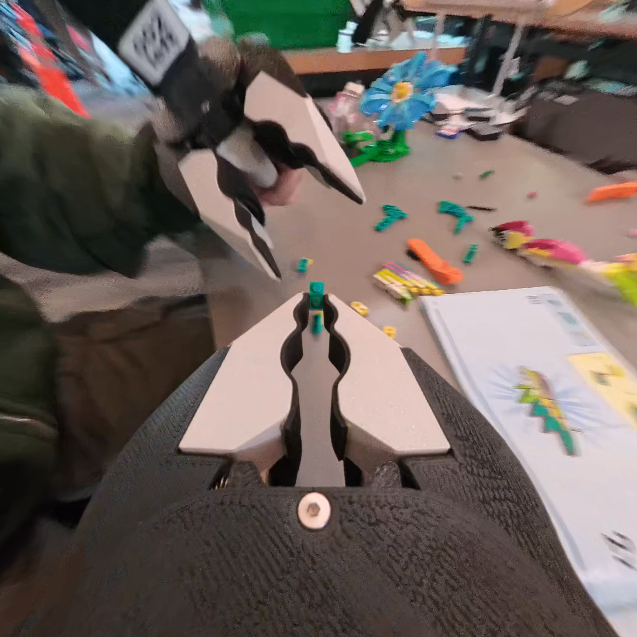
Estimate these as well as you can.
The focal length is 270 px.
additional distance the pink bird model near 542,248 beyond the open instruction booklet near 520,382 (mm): 78
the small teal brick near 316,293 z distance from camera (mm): 149
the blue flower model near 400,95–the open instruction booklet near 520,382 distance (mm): 430
